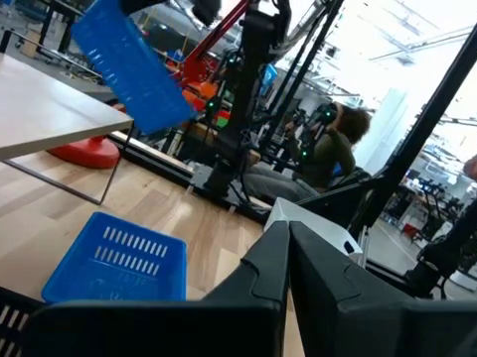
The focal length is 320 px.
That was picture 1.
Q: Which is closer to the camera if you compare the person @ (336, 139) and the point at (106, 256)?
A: The point at (106, 256).
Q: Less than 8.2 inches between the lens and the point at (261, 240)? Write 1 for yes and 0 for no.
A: 1
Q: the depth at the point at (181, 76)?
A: ~26.2 inches.
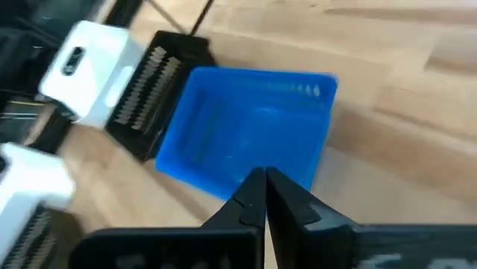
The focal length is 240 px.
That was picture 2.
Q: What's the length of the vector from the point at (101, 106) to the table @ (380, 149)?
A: ~12.9 inches.
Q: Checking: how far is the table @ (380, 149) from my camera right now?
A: ~8.0 inches.
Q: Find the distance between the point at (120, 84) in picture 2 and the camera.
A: ~12.8 inches.
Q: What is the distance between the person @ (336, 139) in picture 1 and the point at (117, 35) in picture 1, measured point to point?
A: ~74.1 inches.
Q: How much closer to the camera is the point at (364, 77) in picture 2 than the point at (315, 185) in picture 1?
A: 75.5 inches.
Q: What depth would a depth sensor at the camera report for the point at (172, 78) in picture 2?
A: ~14.6 inches.
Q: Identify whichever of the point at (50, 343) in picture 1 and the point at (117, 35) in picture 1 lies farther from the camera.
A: The point at (117, 35) in picture 1.
